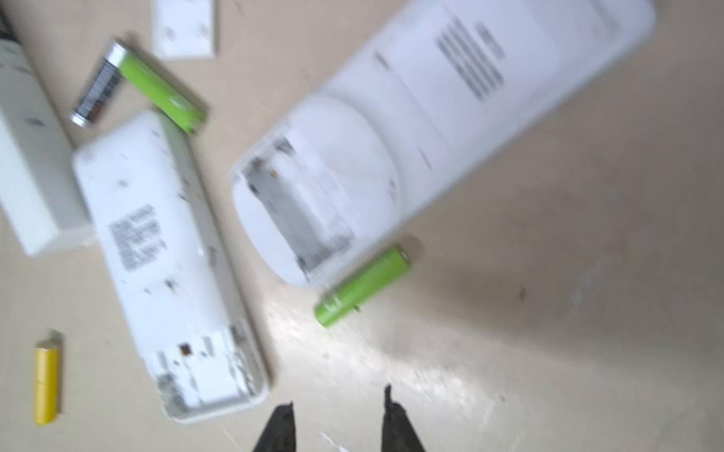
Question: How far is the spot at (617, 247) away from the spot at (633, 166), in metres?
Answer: approx 0.03 metres

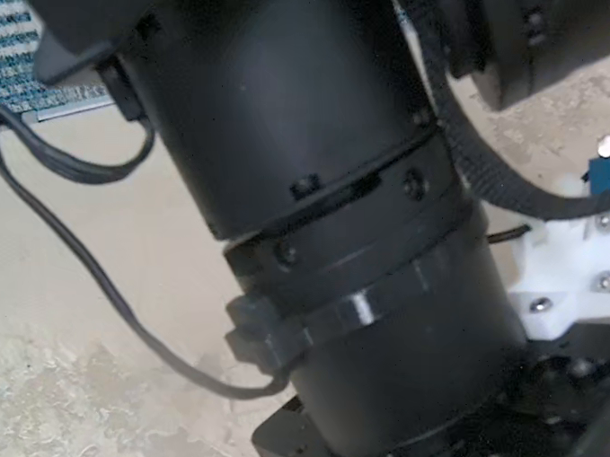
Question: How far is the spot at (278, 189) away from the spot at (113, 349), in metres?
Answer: approx 0.20 metres

